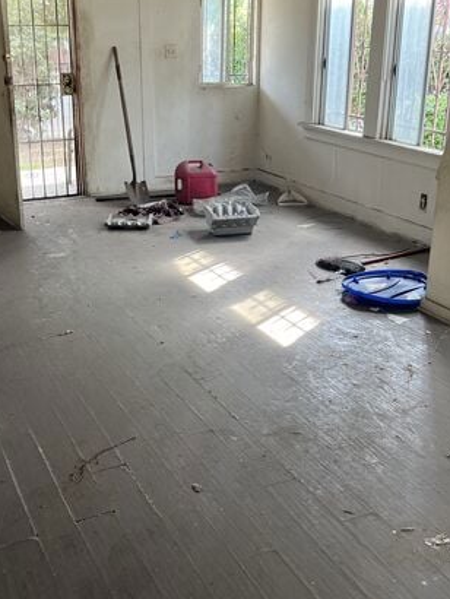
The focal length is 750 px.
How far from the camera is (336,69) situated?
6.55 m

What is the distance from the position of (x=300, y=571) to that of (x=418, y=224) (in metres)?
3.83

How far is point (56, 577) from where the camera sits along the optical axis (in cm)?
234

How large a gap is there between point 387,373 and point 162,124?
4.36 meters

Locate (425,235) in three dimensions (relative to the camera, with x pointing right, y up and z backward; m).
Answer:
(1.49, 0.47, -5.67)

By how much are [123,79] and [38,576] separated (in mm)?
5496

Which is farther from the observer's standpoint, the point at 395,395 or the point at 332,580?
the point at 395,395

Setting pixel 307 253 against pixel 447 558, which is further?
pixel 307 253

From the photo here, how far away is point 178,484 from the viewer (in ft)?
9.29

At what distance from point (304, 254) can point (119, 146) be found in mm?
2522

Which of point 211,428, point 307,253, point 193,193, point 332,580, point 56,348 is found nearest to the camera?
point 332,580

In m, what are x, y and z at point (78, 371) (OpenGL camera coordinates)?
(-0.73, -0.36, -3.72)

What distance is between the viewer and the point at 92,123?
6.97 metres

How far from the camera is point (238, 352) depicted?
3.95 m

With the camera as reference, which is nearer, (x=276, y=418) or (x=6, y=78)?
(x=276, y=418)

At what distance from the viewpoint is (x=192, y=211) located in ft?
21.9

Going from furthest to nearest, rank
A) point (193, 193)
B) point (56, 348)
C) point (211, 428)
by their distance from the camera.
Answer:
1. point (193, 193)
2. point (56, 348)
3. point (211, 428)

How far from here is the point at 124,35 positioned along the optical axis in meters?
6.90

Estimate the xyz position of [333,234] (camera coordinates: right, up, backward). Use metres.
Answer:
(0.87, 0.52, -6.06)

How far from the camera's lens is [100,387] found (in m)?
3.56

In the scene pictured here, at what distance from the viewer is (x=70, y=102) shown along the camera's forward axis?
696 cm

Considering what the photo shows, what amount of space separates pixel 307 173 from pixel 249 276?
2285 millimetres

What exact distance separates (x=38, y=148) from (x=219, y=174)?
1.84 m
